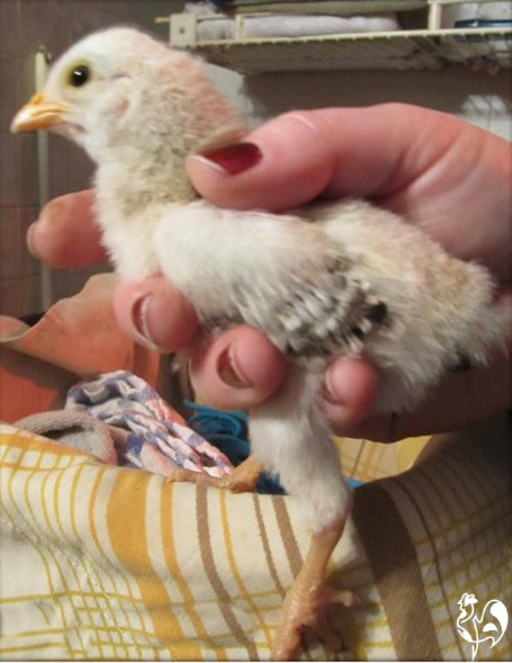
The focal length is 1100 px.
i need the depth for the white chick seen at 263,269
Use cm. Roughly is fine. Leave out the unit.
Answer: 25
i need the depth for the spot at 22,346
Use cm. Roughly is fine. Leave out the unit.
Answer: 51
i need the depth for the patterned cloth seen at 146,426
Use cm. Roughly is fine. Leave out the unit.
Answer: 48
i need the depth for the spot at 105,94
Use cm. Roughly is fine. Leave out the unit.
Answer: 28
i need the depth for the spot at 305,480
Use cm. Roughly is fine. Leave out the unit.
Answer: 27
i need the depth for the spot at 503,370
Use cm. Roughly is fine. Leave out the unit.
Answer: 34
